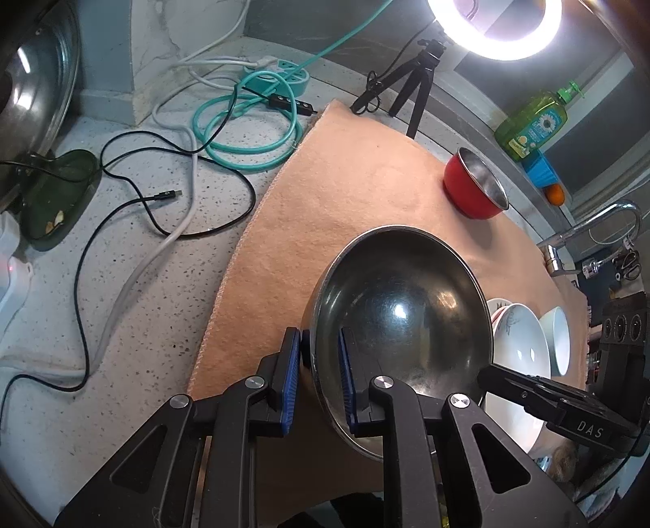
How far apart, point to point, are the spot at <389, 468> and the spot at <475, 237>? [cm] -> 33.5
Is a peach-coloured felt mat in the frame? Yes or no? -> Yes.
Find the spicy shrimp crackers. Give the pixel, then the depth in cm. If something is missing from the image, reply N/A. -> N/A
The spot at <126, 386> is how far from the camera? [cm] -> 14.1
